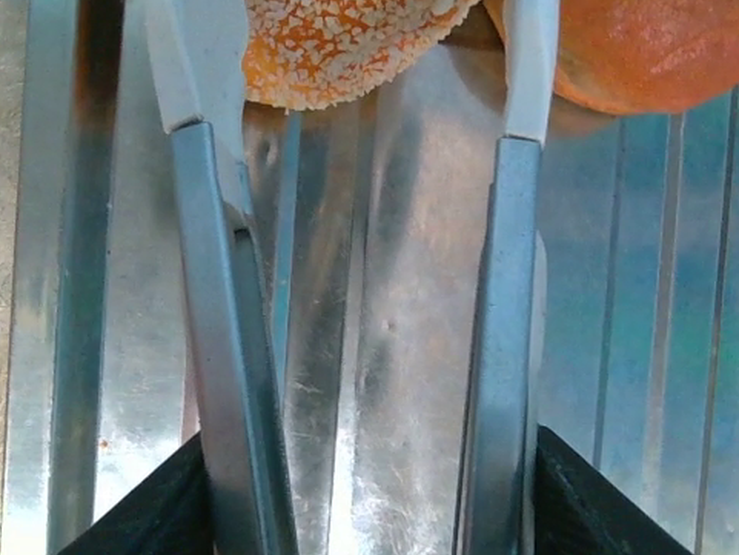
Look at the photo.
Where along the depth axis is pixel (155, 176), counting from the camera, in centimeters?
15.9

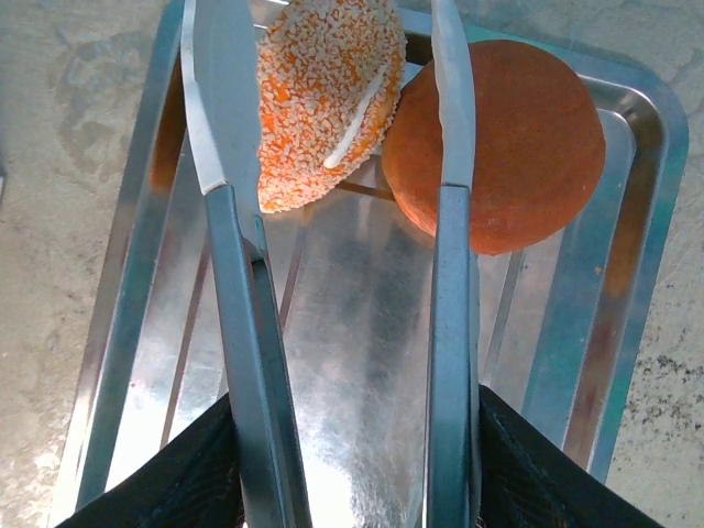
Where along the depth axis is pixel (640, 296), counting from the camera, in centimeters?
20.9

